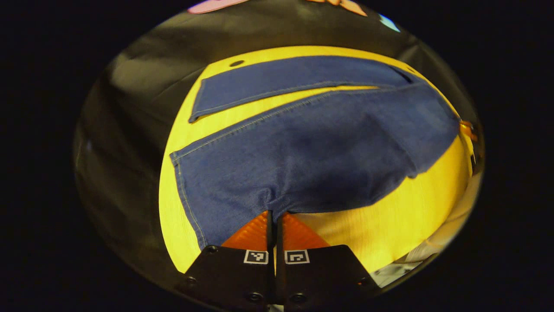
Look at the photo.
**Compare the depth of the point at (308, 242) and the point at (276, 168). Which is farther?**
point at (276, 168)

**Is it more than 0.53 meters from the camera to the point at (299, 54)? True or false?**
False.

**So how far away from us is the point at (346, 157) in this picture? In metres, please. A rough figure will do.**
0.14

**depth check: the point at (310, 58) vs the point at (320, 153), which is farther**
point at (310, 58)

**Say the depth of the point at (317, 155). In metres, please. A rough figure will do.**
0.15

